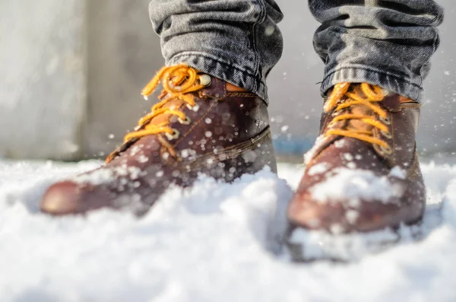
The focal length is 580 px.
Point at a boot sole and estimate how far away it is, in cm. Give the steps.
Pixel: (346, 243)
Endpoints: (285, 249), (423, 234)
Size in pixels = √((423 - 285)² + (249 - 234)²) = 139 px
Actual size ≈ 12.5 cm
Distance from the camera = focal length · actual size / size in pixels = 580 · 12.5 / 139 = 52.2 cm
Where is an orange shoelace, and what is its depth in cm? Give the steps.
Pixel: (171, 91)
Endpoints: (108, 161), (191, 68)
Size in pixels = √((191 - 108)² + (161 - 68)²) = 125 px
Actual size ≈ 14.4 cm
Distance from the camera = focal length · actual size / size in pixels = 580 · 14.4 / 125 = 66.8 cm
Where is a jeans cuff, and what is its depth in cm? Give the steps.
Pixel: (374, 80)
Endpoints: (325, 74), (422, 87)
Size in pixels = √((422 - 325)² + (87 - 74)²) = 98 px
Actual size ≈ 11.2 cm
Distance from the camera = focal length · actual size / size in pixels = 580 · 11.2 / 98 = 66.3 cm
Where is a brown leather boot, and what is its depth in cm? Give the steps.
Pixel: (175, 147)
Endpoints: (43, 211), (262, 101)
Size in pixels = √((262 - 43)² + (211 - 101)²) = 245 px
Actual size ≈ 27.2 cm
Distance from the camera = focal length · actual size / size in pixels = 580 · 27.2 / 245 = 64.4 cm
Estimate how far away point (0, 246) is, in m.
0.515
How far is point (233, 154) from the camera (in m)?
0.664
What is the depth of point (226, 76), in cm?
67.6
